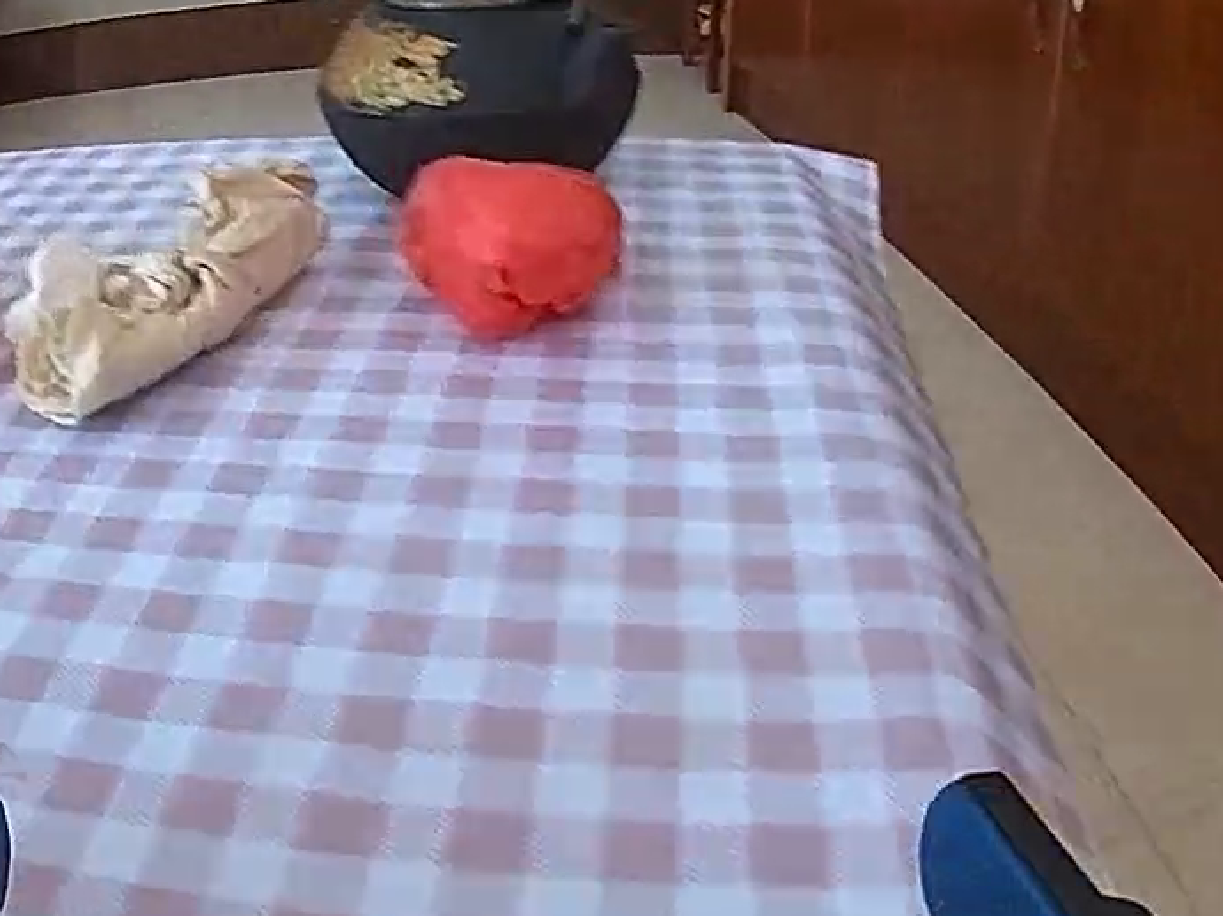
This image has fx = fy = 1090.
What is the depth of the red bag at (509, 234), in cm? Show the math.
Physical span: about 5.7 cm
Endpoints: (501, 336), (515, 163)
Span in pixels = sqrt((515 - 501)^2 + (336 - 163)^2) = 174 px
Depth = focal length * physical span / span in pixels = 1090 * 5.7 / 174 = 35.7 cm
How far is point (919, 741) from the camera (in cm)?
21.0
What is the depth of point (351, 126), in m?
0.455
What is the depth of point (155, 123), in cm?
228.0
